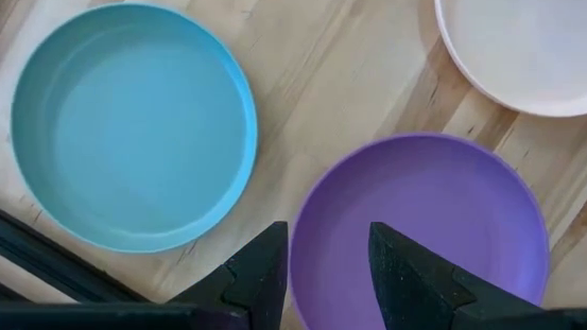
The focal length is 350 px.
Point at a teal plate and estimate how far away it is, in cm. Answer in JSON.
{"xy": [135, 123], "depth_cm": 27.2}
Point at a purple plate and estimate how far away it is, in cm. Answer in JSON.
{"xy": [443, 202], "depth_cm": 27.6}
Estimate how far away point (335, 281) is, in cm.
27.8
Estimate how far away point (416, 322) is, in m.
0.073
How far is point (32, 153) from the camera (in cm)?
26.6
